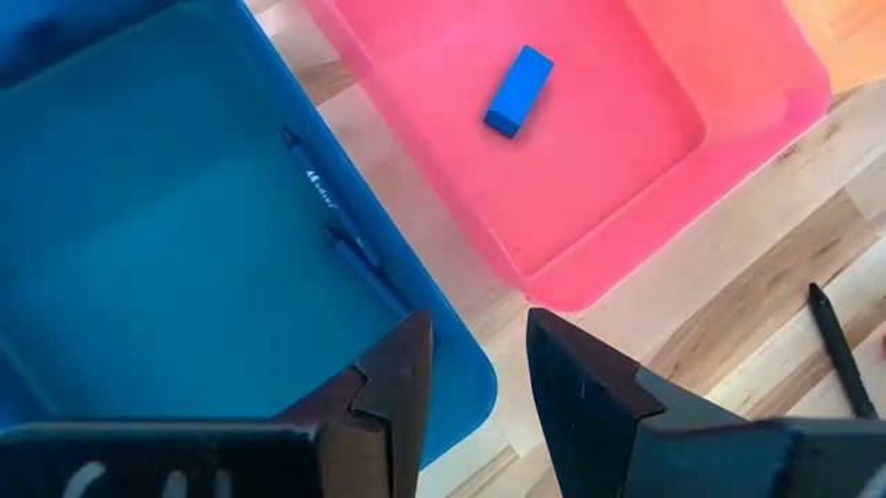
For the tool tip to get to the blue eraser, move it 3.0 cm right, 5.5 cm up and 16.7 cm forward.
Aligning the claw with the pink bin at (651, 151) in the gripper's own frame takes 11.4 cm right and 2.1 cm up.
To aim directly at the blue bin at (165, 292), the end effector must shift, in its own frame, down.
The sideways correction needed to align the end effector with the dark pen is 6.2 cm left.
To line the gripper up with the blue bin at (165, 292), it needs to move 15.0 cm left.
